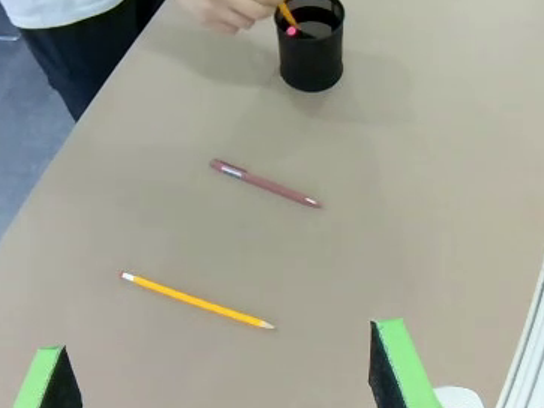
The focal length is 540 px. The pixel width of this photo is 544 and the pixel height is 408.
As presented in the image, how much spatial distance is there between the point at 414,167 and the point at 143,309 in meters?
0.351

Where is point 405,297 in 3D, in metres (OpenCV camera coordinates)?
(0.144, 0.100, 0.566)

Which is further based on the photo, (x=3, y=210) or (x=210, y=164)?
(x=3, y=210)

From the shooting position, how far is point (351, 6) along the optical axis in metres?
0.735

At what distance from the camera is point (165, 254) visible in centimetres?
60.6

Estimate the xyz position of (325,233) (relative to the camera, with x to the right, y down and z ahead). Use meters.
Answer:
(0.060, 0.032, 0.603)

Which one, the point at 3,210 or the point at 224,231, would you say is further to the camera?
the point at 3,210

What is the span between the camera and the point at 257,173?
0.641 metres

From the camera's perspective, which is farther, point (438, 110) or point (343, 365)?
point (438, 110)

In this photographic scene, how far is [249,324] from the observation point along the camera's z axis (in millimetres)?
567

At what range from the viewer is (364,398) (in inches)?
20.72

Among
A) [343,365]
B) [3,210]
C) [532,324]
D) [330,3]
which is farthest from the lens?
[3,210]

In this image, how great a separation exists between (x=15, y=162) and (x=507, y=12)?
169.1 centimetres

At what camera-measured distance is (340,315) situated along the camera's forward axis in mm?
565

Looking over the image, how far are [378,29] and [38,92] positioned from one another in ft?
5.338

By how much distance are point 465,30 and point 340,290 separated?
0.408 m

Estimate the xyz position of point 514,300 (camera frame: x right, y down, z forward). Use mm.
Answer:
(268, 105, 553)

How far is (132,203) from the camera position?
0.636 m

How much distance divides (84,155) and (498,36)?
0.587 m

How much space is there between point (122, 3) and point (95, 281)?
1.792 feet

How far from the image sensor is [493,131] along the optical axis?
2.096 ft

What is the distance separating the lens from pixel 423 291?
0.567m

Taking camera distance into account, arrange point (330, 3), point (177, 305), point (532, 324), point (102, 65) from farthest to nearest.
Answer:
point (102, 65)
point (532, 324)
point (330, 3)
point (177, 305)
